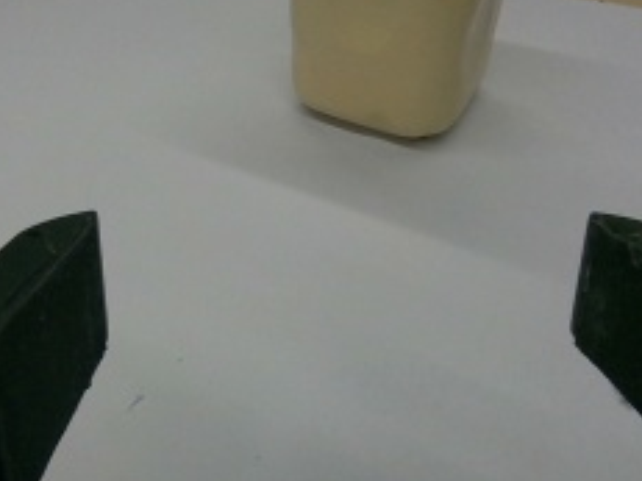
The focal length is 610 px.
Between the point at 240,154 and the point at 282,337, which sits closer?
the point at 282,337

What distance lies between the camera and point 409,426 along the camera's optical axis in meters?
0.18

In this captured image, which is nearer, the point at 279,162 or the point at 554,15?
the point at 279,162

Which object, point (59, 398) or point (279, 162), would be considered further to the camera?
point (279, 162)

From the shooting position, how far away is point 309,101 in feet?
0.96

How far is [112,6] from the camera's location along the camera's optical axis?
1.296ft

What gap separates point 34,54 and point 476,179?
264 mm

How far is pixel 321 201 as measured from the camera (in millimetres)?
255

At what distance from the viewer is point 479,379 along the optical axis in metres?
0.20

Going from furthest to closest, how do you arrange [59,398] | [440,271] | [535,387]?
[440,271] → [535,387] → [59,398]

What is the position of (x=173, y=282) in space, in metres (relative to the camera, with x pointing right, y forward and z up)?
(-0.054, 0.221, -0.015)

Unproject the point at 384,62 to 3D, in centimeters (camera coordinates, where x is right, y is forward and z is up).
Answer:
(2.7, 25.7, 7.6)

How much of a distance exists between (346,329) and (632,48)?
10.78 inches

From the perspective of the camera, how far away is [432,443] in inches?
7.09

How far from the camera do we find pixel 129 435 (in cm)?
17.8

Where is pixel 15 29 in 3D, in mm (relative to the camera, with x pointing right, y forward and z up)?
(-197, 369, 136)

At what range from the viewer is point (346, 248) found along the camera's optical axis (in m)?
0.24

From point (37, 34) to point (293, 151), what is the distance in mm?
204

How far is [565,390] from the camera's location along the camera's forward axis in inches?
7.65

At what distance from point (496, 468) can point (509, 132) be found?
17.3 centimetres

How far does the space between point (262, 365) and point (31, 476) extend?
0.13 m

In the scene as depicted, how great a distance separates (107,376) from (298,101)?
17.6 centimetres

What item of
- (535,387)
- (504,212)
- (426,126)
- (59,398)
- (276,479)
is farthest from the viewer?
(426,126)
